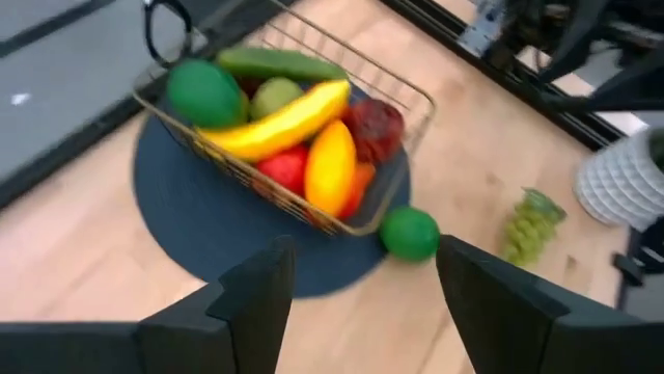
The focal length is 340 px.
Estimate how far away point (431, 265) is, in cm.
46.5
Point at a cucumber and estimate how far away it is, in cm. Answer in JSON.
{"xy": [250, 61], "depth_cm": 40.4}
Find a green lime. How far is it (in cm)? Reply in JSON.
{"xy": [409, 228], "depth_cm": 41.1}
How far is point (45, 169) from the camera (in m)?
0.38
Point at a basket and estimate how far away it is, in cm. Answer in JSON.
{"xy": [288, 32], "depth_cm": 57.5}
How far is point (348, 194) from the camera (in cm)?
37.2
